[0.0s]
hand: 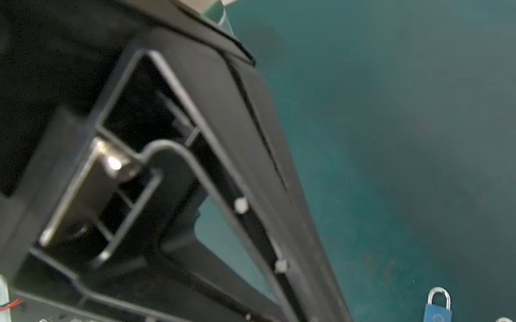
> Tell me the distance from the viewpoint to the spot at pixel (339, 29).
52.3 cm
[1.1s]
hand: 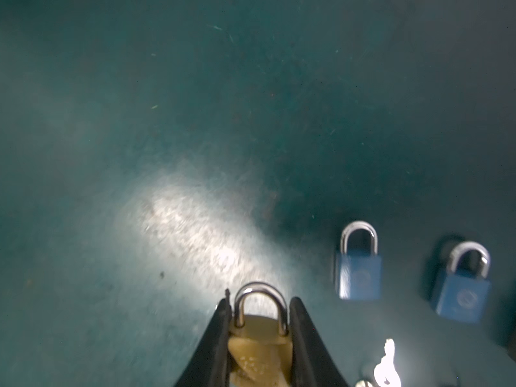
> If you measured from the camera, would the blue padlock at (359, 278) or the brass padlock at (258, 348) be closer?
the brass padlock
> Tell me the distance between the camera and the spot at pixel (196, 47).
12.5 cm
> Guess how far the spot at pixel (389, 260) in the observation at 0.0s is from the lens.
30.9 cm
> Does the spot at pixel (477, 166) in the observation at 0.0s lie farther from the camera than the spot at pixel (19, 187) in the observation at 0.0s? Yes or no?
yes
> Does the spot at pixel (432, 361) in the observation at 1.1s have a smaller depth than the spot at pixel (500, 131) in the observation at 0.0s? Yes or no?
yes
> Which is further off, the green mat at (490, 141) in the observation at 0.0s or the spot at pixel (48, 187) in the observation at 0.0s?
the green mat at (490, 141) in the observation at 0.0s
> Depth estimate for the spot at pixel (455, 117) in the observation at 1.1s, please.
11.7 cm
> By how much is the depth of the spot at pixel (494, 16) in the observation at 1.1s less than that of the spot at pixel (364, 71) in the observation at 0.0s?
35.4 cm
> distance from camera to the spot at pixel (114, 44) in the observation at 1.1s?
13.0 cm
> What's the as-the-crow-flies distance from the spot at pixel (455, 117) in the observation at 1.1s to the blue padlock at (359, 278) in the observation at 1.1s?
9.9 cm
